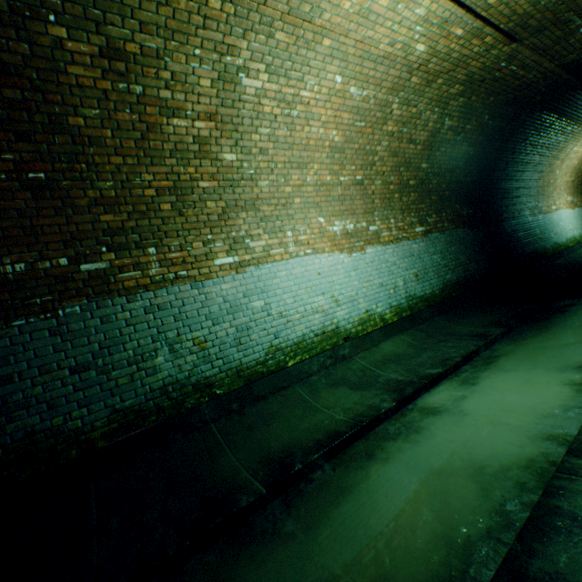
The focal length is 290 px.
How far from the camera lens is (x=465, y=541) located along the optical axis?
1674 mm

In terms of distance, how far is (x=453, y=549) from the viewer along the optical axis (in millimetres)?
1646

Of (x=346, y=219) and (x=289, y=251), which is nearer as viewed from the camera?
(x=289, y=251)

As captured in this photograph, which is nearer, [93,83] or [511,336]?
[93,83]

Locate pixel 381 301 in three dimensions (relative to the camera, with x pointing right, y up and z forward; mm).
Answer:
(1829, -211, 5883)

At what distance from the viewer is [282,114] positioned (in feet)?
14.3

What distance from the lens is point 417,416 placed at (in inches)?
128

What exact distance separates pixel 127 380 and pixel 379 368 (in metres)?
3.54

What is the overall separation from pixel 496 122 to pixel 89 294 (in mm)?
9739

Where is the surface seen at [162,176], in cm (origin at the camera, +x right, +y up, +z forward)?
(-168, 149, 379)

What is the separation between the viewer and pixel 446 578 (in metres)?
1.51

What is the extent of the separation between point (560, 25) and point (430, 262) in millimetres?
4403

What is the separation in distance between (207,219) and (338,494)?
3.62 metres

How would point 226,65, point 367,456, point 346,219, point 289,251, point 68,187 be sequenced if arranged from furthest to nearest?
1. point 346,219
2. point 289,251
3. point 226,65
4. point 68,187
5. point 367,456

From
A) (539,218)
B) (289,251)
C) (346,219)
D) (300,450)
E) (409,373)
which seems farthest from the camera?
(539,218)

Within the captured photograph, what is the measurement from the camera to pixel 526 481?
1.96 m

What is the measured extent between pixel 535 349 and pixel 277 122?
5.03 metres

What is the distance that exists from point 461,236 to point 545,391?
235 inches

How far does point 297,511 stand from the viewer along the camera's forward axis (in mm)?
2320

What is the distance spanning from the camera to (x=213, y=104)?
3762 mm

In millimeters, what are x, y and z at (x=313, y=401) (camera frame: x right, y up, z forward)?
(302, -1497, 3943)

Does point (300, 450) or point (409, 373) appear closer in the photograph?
point (300, 450)

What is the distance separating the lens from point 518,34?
189 inches
